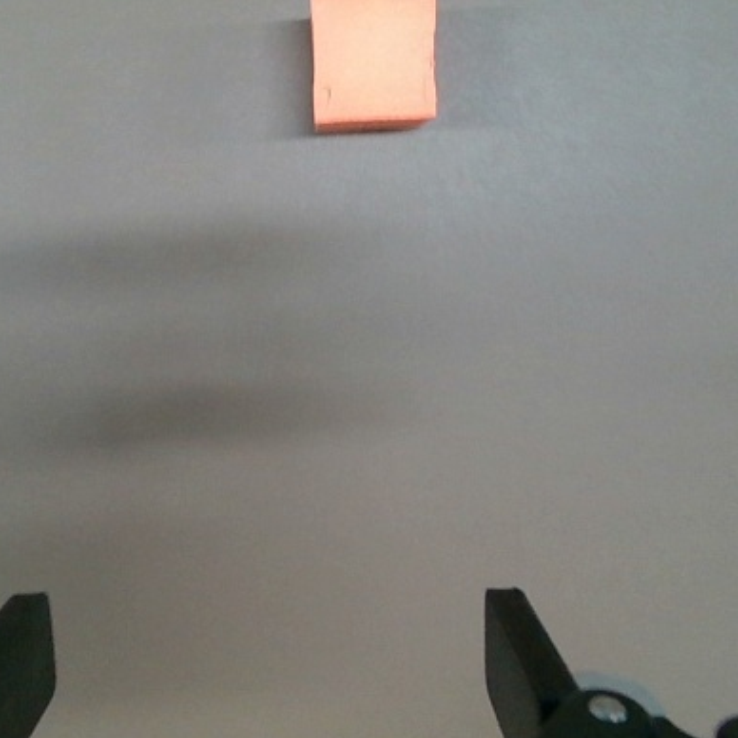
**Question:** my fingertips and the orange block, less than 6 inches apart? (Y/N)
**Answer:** N.

